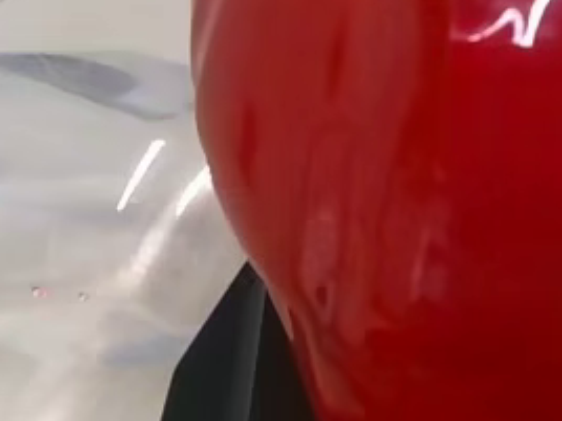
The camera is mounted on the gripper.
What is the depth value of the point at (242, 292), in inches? 2.9 inches
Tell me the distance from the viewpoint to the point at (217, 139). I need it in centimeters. 7.3 centimeters
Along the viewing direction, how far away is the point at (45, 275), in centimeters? 21.5 centimeters
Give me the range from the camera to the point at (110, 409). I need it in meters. 0.191 meters
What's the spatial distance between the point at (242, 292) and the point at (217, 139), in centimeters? 1.3 centimeters
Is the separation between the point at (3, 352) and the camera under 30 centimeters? yes
